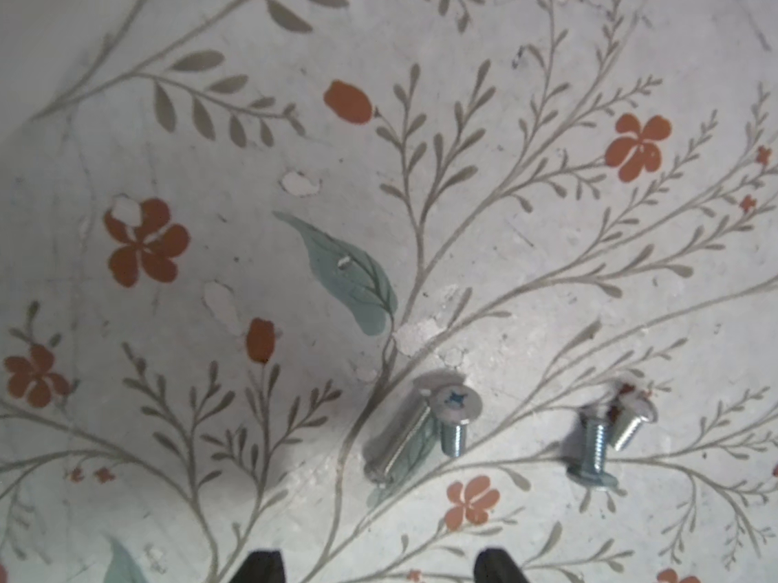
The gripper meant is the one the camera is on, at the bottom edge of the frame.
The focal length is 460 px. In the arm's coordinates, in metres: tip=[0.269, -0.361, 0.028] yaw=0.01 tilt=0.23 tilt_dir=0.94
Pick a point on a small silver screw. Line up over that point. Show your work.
Small silver screw: pixel (457, 403)
Spot straight below the gripper: (378, 499)
Offset right in the image: about 0.020 m
Offset up in the image: about 0.024 m
Image right, in the arm's axes = (cos(yaw), sin(yaw)) = (cos(0.01), sin(0.01)) = (1.000, 0.010)
Image up, in the arm's axes = (-sin(yaw), cos(yaw)) = (-0.010, 1.000)
Move = offset right * image right + offset up * image up = 0.020 * (1.000, 0.010) + 0.024 * (-0.010, 1.000) = (0.020, 0.024) m
New position = tip + move = (0.269, -0.361) + (0.020, 0.024) = (0.289, -0.337) m
Length of the move = sqrt(0.020^2 + 0.024^2) = 0.031 m
Lined up already (within 0.02 m)? 0.031 >= 0.02, so no
